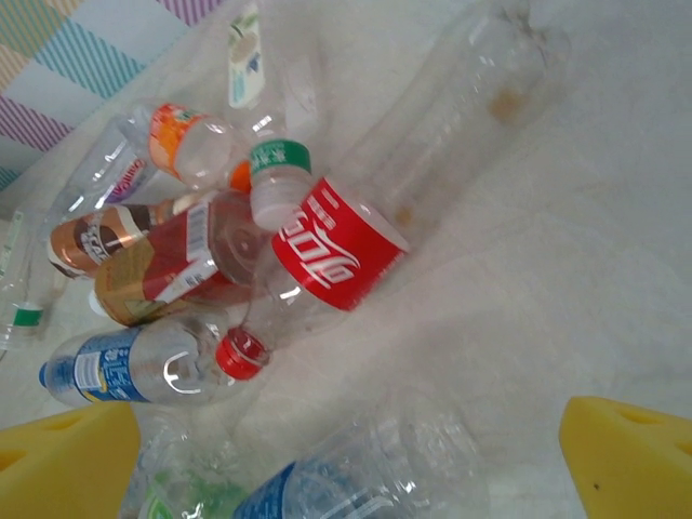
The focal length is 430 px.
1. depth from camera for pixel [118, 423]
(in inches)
3.4
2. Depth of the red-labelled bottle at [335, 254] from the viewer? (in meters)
0.205
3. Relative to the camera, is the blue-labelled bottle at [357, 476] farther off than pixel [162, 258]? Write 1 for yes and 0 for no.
0
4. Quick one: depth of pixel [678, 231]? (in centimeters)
17.6
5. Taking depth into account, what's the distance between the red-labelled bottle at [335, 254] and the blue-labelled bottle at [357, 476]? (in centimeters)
10.8
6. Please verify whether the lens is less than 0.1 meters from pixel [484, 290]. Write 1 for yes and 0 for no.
0
